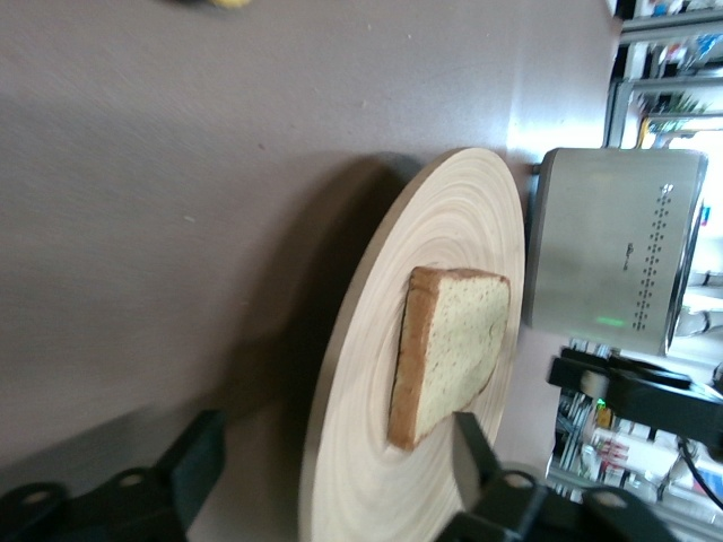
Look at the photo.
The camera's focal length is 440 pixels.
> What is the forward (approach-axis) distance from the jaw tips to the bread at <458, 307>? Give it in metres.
Roughly 0.102m.
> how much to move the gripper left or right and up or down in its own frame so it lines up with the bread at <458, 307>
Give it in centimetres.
To line the gripper up with the bread at <458, 307> in its own frame, it should move 6.6cm right and 3.4cm up.
